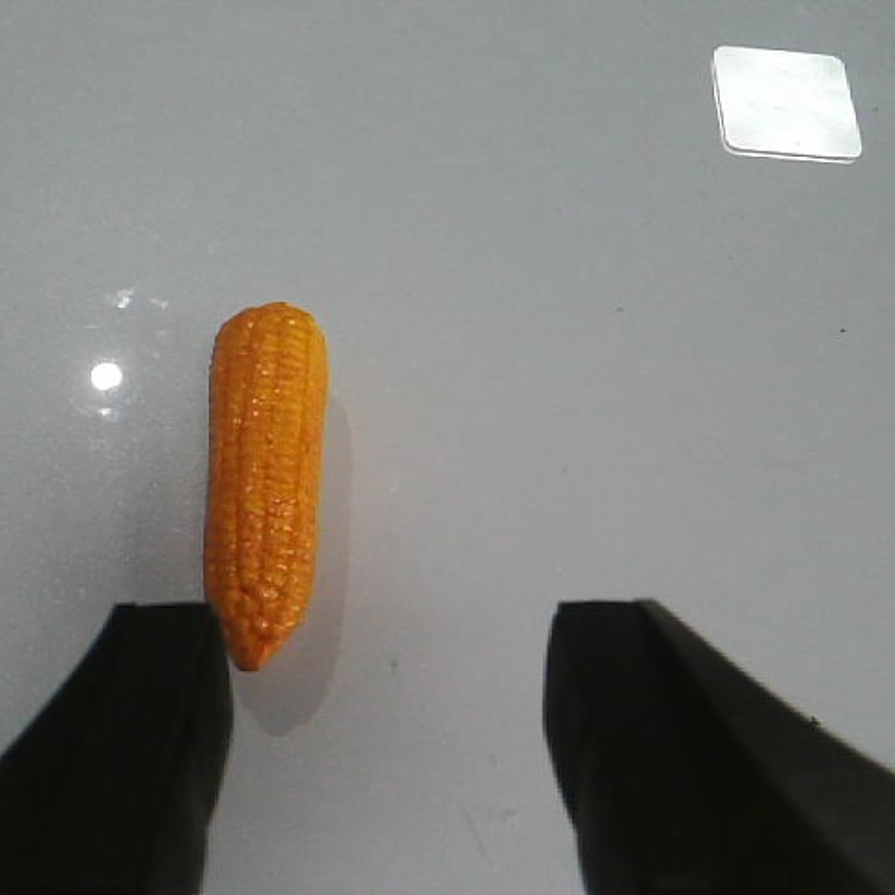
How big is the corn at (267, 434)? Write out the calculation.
Real size: about 13.3 cm
Edges: (258, 669), (272, 305)
Size in the image = sqrt((272 - 258)^2 + (669 - 305)^2) = 364 px
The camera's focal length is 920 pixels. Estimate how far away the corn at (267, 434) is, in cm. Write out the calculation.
Depth = focal length * real size / size in the image = 920 * 13.3 / 364 = 33.6 cm
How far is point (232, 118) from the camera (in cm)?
45.0
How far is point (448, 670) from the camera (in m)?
0.33
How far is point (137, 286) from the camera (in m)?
0.40
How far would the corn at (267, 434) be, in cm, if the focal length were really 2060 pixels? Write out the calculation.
Depth = focal length * real size / size in the image = 2060 * 13.3 / 364 = 75.3 cm
